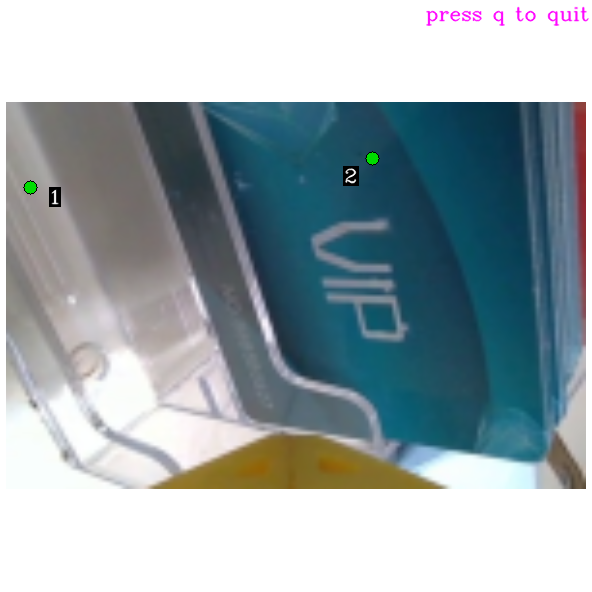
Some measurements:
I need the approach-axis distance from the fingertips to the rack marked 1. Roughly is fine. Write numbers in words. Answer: One inch.
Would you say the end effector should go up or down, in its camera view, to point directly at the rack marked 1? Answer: Up.
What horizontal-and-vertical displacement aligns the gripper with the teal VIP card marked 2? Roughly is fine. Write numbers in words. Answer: Right zero inches, up two inches.
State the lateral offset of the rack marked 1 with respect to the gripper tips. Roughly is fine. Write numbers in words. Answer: Left two inches.
